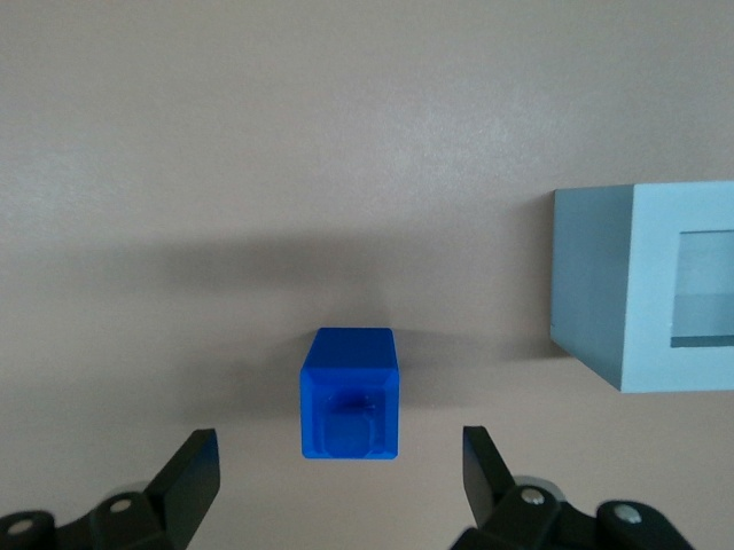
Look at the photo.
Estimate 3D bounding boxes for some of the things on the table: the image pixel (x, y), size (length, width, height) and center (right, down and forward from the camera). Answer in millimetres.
- blue block: [350, 377], [44, 43, 80], [-8, 57, 230] mm

